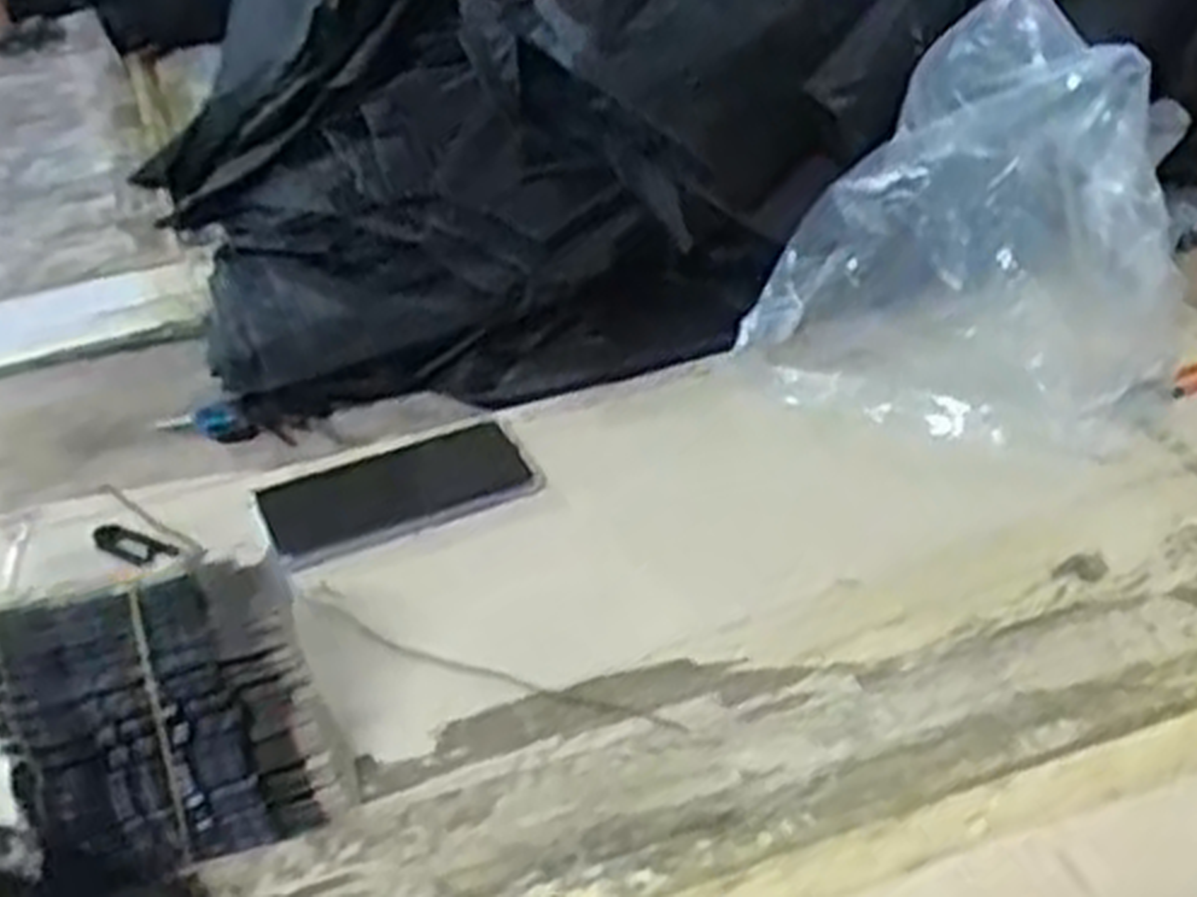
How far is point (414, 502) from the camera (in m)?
0.803
